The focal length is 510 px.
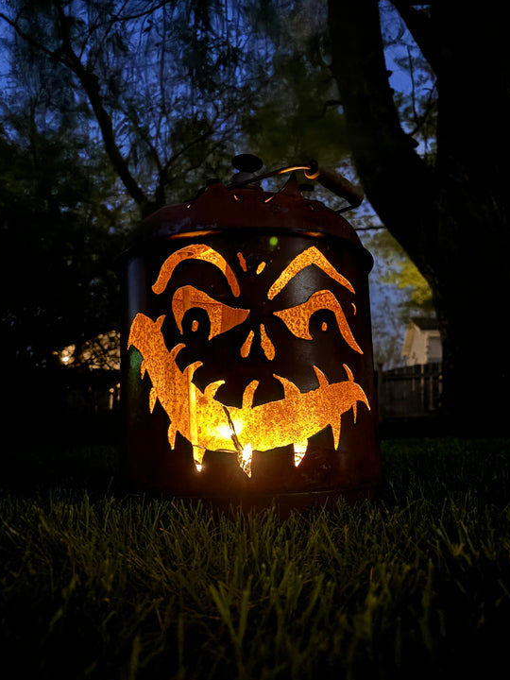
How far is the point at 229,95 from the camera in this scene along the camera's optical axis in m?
7.35

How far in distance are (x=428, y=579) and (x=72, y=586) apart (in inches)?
34.1

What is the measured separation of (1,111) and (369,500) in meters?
6.35

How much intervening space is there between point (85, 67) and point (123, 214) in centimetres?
228

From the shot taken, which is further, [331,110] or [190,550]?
[331,110]

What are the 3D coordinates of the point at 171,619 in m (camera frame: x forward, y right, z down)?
(1.18, -0.20, 0.66)

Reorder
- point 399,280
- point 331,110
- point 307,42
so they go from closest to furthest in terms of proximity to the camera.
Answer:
point 307,42, point 331,110, point 399,280

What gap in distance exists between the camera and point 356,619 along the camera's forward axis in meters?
1.04

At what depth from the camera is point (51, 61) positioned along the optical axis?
6764mm

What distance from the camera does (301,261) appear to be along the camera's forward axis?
6.78 feet

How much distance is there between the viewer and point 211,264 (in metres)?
2.05

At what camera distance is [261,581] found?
134cm

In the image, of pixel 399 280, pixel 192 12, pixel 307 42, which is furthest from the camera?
pixel 399 280

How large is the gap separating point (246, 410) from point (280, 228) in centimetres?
74

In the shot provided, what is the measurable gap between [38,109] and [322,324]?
5.85 meters

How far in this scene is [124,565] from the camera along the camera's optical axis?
1.46 meters

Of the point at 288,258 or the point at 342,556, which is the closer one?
the point at 342,556

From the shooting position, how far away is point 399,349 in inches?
2309

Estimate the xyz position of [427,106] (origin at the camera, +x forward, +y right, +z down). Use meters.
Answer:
(9.53, 3.23, -4.37)

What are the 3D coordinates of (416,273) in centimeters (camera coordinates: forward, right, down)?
(1902, 609, -250)

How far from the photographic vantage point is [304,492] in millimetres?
1961

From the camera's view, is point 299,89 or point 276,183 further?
point 276,183

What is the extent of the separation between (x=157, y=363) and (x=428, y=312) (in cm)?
2941
